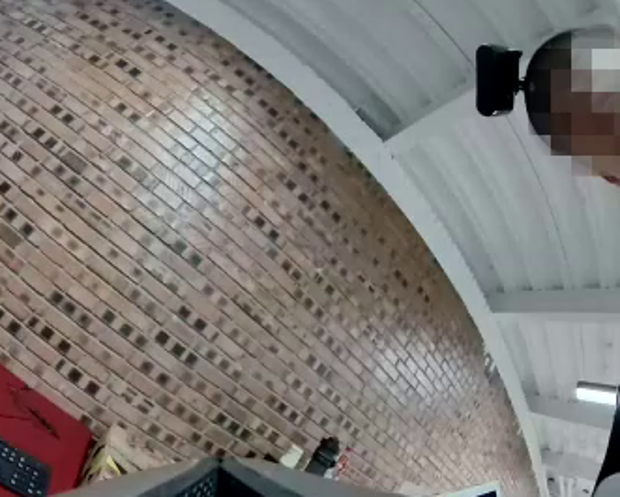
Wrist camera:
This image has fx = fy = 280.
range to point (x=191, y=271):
100 cm
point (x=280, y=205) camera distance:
129 cm
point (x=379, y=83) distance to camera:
176 cm
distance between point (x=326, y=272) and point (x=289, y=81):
104 cm
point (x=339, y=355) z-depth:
130 cm
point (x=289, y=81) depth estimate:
152 cm
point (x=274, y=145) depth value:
135 cm
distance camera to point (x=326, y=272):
135 cm
